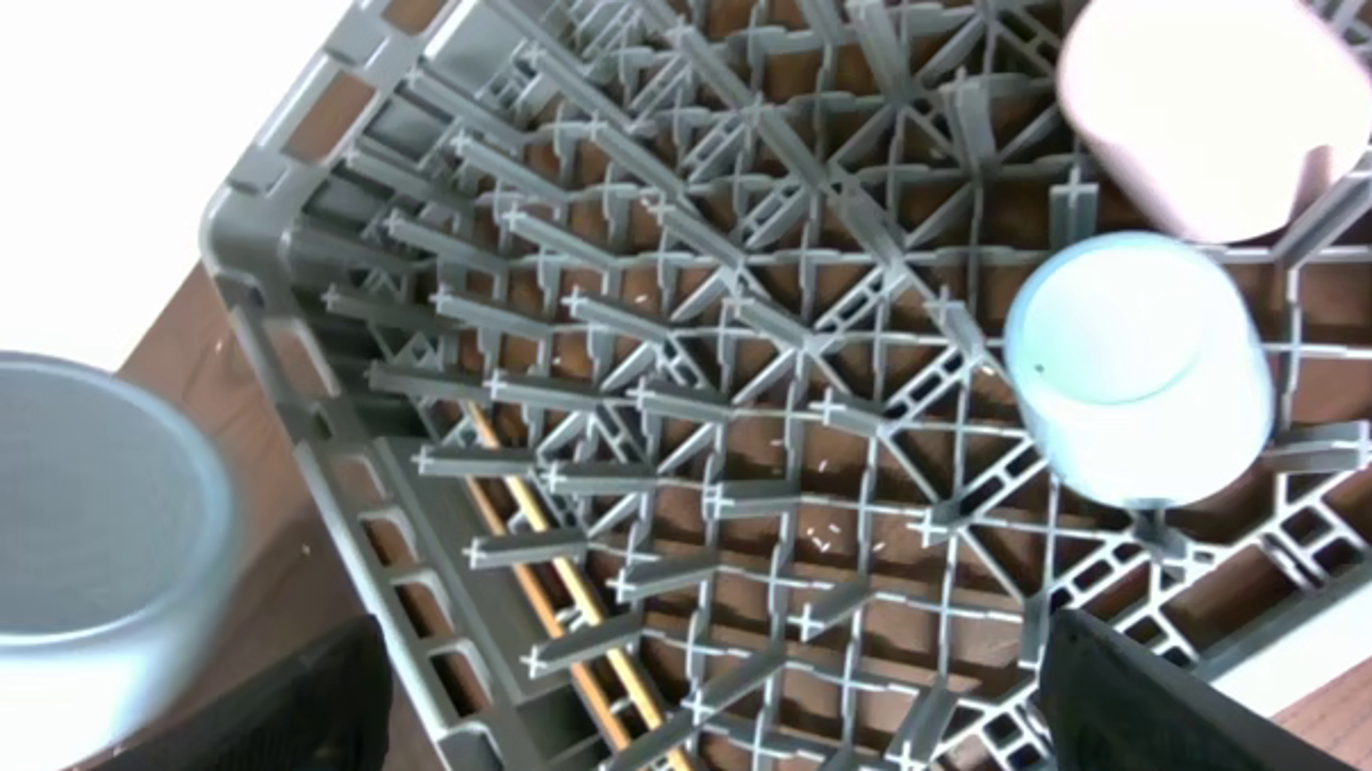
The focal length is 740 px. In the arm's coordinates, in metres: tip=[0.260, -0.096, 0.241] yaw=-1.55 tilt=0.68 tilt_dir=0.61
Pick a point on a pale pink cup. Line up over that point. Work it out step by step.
Pale pink cup: pixel (1216, 89)
Spot straight below the gripper: (958, 553)
Error right in the image ≈ 0.086 m
Error up in the image ≈ 0.135 m
Image right, in the arm's axes = (cos(yaw), sin(yaw)) = (cos(-1.55), sin(-1.55)) = (0.021, -1.000)
Image up, in the arm's axes = (-sin(yaw), cos(yaw)) = (1.000, 0.021)
Move = error right · image right + error up · image up = 0.086 · (0.021, -1.000) + 0.135 · (1.000, 0.021) = (0.137, -0.083) m
Goal = tip + move = (0.260, -0.096) + (0.137, -0.083) = (0.397, -0.179) m
Length of the move = √(0.137² + (-0.083)²) = 0.160 m
Lined up already (within 0.02 m)? 0.160 ≥ 0.02, so no
